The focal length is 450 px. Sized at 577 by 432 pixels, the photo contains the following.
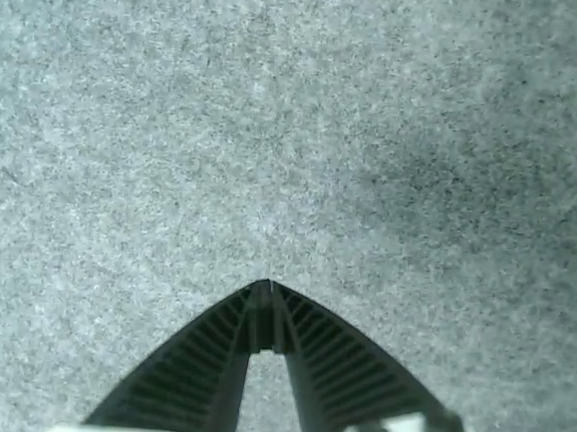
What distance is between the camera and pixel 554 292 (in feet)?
0.62

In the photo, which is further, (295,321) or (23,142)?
(23,142)

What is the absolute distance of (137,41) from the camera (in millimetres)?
186

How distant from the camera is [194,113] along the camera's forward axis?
7.44 inches

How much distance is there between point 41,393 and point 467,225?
0.21m

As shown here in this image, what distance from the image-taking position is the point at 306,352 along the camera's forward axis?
100 mm

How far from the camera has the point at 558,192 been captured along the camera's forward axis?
0.18 meters

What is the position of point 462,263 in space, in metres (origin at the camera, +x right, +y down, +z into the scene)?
(0.074, 0.020, 0.191)

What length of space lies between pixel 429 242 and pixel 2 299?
0.19m

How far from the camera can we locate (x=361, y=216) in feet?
0.63

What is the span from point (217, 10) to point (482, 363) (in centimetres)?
18.6

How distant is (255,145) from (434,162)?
0.07m

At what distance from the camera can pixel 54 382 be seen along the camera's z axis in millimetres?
213

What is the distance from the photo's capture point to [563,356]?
0.20m

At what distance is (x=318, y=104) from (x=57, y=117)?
0.360 feet

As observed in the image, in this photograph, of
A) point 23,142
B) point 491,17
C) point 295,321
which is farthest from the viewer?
point 23,142

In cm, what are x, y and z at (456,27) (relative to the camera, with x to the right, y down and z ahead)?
(6.5, -7.3, 17.6)

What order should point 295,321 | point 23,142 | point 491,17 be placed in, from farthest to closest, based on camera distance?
point 23,142
point 491,17
point 295,321

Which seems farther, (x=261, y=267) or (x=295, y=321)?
(x=261, y=267)

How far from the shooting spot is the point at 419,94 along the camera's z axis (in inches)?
7.13

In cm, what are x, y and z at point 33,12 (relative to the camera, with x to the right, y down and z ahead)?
(-10.4, -8.3, 18.7)

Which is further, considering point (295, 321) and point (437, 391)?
point (437, 391)

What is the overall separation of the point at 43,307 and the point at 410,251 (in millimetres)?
166
